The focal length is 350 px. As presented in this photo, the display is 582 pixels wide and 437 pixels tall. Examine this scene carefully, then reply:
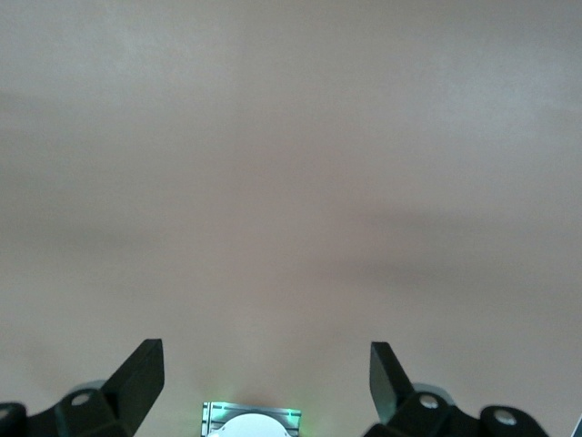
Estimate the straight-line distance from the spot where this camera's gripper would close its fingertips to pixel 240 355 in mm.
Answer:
551

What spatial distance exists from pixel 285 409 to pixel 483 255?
1.589 feet

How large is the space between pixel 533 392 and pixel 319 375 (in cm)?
43.8

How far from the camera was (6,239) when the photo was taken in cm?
59.3

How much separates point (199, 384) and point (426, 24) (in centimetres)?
73.9

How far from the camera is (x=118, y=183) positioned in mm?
570

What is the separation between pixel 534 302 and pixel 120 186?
29.99 inches

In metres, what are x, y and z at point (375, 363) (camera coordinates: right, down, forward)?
(0.033, 0.058, 0.141)

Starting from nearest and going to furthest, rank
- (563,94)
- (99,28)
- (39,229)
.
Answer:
(99,28) < (563,94) < (39,229)

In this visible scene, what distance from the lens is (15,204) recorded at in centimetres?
57.6

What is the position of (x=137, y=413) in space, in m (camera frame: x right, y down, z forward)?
(-0.056, 0.069, 0.125)

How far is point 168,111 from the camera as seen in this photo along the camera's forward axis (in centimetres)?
53.9

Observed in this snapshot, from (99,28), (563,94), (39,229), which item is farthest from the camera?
(39,229)

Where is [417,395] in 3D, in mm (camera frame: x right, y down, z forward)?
(38, 54, 108)

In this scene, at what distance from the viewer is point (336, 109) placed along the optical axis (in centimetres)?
54.3

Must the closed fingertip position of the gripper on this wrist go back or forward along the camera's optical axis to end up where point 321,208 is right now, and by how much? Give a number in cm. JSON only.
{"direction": "forward", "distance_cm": 42.4}

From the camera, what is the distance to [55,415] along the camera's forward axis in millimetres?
99

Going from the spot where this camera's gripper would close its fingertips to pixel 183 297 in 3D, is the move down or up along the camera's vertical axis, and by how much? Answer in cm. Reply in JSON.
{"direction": "down", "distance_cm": 7.9}

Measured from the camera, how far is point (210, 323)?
2.126ft

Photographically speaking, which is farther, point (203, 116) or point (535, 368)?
point (535, 368)

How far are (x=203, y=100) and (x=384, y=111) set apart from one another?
279 mm

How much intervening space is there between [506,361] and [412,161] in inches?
17.71

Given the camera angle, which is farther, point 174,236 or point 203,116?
point 174,236

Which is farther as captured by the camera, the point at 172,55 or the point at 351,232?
the point at 351,232

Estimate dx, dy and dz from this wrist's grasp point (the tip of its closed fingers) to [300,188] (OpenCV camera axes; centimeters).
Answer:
(2.3, -11.0, 41.4)

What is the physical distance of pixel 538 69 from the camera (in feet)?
1.740

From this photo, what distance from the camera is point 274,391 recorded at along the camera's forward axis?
0.696m
